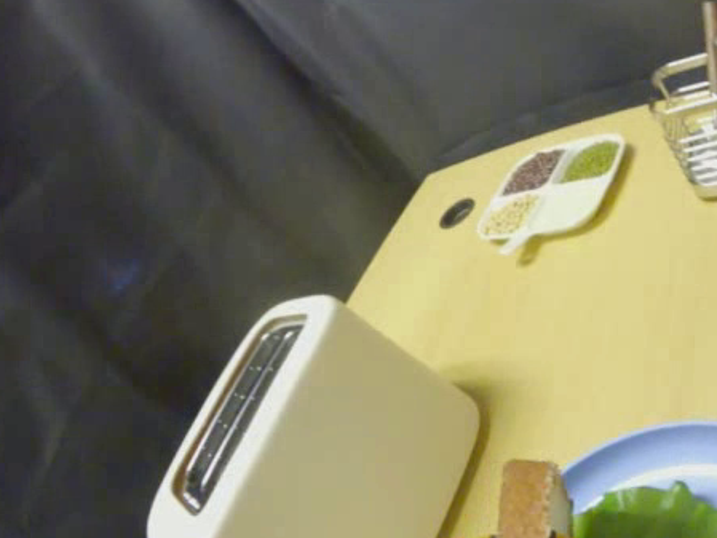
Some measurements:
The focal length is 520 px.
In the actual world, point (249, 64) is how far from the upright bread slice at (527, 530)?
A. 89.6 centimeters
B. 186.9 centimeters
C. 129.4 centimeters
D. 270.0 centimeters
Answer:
A.
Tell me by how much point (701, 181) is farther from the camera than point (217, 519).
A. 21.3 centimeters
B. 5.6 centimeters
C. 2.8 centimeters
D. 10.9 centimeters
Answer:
D.
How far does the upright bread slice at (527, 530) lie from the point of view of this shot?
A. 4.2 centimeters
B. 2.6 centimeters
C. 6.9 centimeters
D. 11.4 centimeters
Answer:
D.
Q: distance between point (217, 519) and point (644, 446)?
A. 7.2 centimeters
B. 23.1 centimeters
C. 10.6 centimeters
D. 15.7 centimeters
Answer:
B.
